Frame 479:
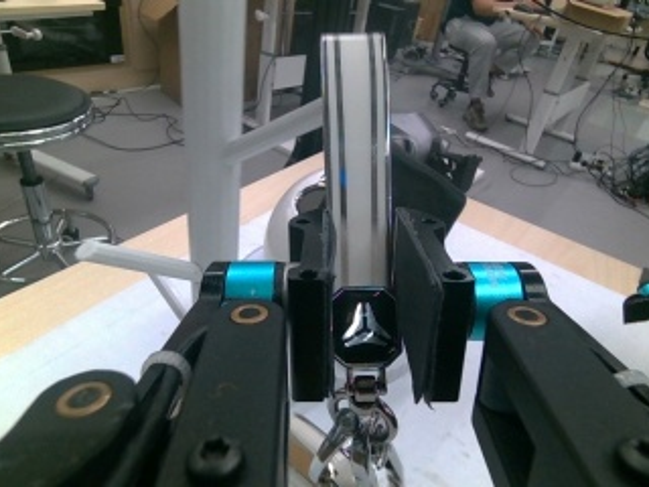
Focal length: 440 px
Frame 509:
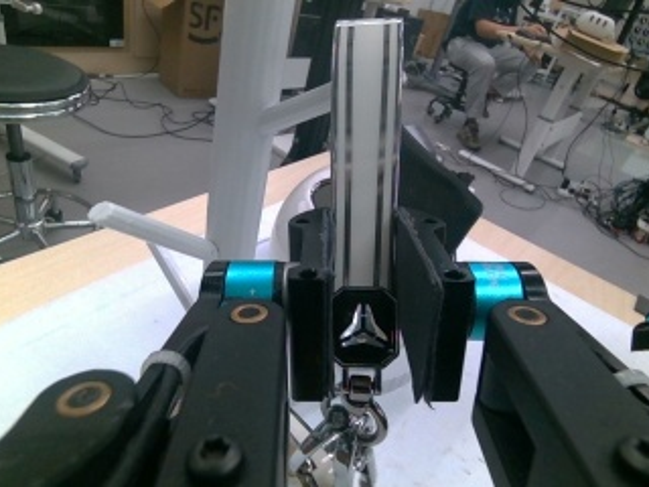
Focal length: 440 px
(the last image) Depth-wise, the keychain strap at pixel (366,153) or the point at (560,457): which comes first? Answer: the point at (560,457)
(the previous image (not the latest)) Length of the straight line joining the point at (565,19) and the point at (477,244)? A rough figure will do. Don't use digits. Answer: one hundred eighty centimetres
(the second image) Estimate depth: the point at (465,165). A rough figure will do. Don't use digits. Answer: two hundred fifty-two centimetres
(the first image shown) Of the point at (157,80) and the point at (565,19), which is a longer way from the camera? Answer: the point at (157,80)
